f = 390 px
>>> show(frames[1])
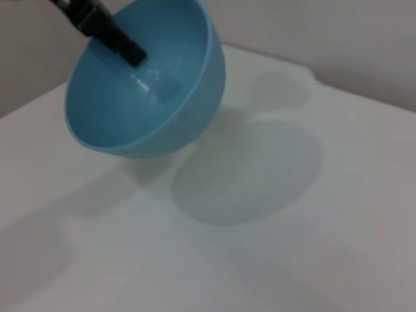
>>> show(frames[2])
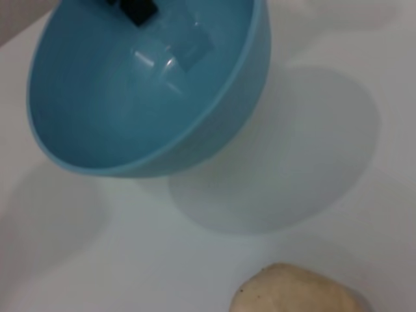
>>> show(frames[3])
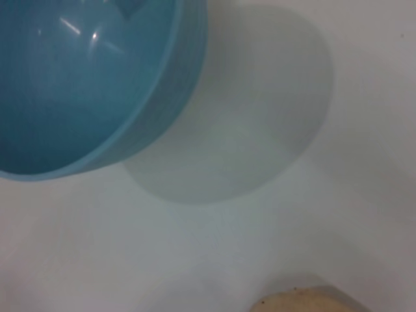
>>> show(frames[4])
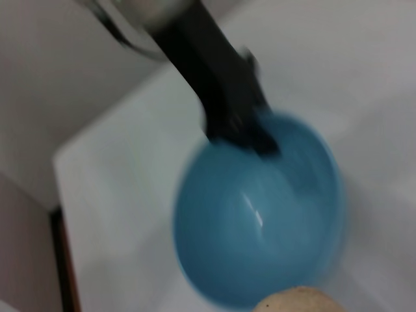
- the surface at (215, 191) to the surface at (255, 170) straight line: 46mm
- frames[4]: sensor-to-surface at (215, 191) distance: 404mm
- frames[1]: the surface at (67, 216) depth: 447mm
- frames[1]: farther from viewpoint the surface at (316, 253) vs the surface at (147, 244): The surface at (147, 244)
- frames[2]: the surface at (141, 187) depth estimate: 303mm
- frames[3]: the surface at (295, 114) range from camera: 247mm
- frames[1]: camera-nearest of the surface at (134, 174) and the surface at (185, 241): The surface at (185, 241)
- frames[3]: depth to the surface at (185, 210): 255mm
